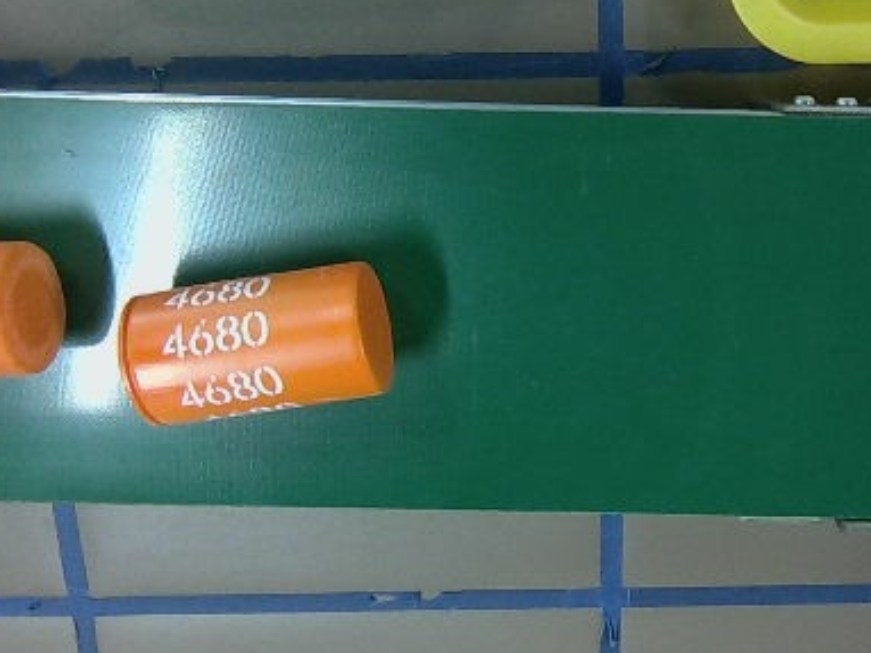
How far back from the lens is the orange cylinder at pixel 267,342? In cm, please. approximately 35.2 cm
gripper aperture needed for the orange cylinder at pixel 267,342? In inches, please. approximately 1.8 in
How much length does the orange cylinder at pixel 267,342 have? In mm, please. approximately 90 mm
